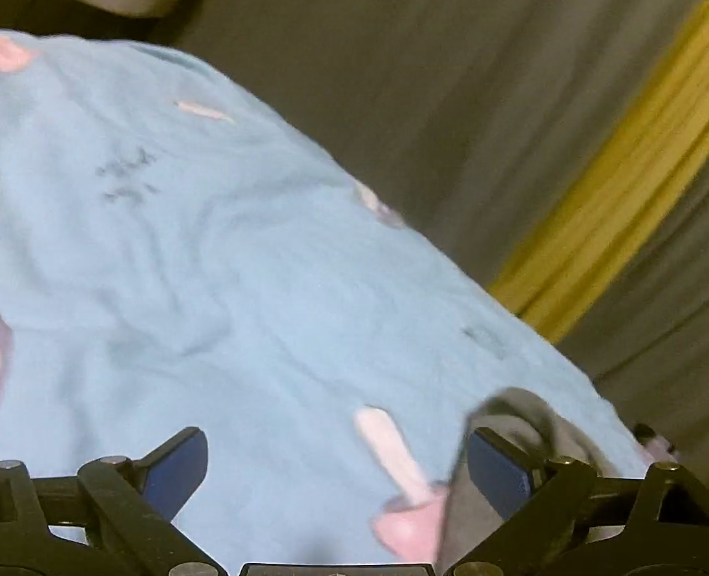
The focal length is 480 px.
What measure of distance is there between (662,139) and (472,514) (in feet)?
3.698

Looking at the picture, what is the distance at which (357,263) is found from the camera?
49.9cm

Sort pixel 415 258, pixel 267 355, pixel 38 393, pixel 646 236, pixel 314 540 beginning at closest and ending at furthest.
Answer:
pixel 38 393 → pixel 314 540 → pixel 267 355 → pixel 415 258 → pixel 646 236

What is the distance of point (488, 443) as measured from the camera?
0.396ft

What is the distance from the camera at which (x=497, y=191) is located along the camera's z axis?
1243 mm

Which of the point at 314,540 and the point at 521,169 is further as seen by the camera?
the point at 521,169

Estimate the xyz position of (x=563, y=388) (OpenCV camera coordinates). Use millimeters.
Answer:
(280, 129, 594)

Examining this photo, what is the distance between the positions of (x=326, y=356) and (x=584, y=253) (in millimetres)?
1011

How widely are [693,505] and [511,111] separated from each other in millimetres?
1259

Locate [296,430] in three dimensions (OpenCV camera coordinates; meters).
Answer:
(-0.038, 0.094, 0.308)

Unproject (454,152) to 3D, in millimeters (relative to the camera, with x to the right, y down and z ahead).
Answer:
(270, -369, 1263)

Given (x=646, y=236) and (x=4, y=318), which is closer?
(x=4, y=318)

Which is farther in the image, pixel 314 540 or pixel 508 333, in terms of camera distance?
pixel 508 333

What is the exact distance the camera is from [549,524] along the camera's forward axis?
7.1cm

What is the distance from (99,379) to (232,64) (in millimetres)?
1430

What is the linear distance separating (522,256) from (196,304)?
1087mm

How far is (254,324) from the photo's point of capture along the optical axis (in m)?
0.355

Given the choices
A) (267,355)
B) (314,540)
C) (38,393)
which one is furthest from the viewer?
(267,355)

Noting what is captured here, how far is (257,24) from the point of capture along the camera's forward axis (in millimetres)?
1343

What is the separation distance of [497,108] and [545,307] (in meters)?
0.544

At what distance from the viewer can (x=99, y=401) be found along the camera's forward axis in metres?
0.227

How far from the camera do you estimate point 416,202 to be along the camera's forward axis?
4.404 ft

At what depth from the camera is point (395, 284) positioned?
51.6 centimetres
